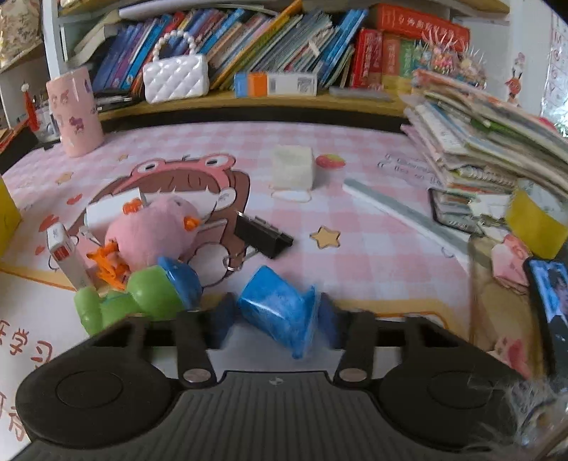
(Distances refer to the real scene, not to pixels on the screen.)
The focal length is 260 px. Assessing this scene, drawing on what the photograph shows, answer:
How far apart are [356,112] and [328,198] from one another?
0.902 feet

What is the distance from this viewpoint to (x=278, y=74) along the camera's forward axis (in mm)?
413

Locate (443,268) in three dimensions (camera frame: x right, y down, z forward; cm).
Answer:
(14.6, 2.8, 19.5)

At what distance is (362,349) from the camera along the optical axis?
67mm

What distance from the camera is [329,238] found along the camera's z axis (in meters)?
0.223

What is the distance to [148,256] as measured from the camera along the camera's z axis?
0.163 metres

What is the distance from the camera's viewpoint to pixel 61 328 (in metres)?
0.150

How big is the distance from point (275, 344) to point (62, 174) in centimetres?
45.2

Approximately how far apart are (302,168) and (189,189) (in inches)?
4.98

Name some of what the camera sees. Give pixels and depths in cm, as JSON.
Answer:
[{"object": "pink plush", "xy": [156, 230], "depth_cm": 16.8}, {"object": "white carton", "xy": [65, 255], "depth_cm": 14.7}, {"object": "white eraser block", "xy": [293, 167], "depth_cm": 26.3}, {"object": "blue crinkly packet", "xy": [280, 311], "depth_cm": 13.1}, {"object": "black binder clip", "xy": [263, 234], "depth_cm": 20.4}]

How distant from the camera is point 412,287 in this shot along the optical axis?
18.3cm

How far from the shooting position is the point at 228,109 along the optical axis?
454 mm

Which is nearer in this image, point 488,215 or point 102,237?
point 102,237

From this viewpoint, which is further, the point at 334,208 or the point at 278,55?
the point at 278,55

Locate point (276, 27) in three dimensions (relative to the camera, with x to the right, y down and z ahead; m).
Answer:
(0.002, -0.397, 0.390)

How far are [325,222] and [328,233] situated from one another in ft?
0.046

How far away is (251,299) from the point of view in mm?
140
